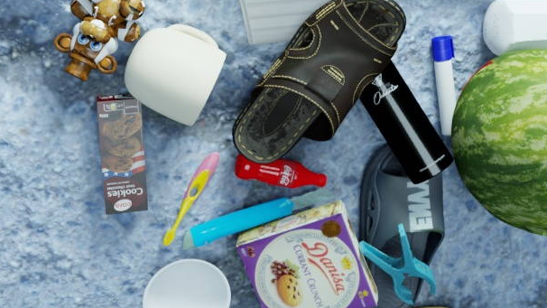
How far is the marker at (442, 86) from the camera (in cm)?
111.1
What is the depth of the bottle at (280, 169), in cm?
106.7
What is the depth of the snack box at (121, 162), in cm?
100.9
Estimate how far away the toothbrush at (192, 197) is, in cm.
105.4
